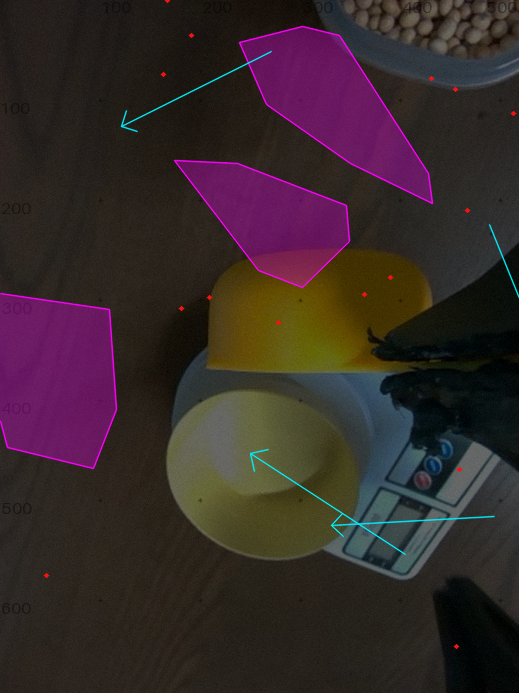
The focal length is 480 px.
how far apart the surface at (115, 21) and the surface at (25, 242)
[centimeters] approx. 16.5 cm
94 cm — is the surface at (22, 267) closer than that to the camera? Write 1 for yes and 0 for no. 1
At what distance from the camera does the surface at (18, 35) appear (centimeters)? approx. 33.0 cm
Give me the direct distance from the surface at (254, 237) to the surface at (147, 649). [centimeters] approx. 43.3 cm
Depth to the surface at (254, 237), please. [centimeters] approx. 32.8 cm
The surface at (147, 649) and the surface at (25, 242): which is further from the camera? the surface at (147, 649)
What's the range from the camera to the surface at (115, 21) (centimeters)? approx. 31.2 cm
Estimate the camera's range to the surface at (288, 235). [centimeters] approx. 32.3 cm
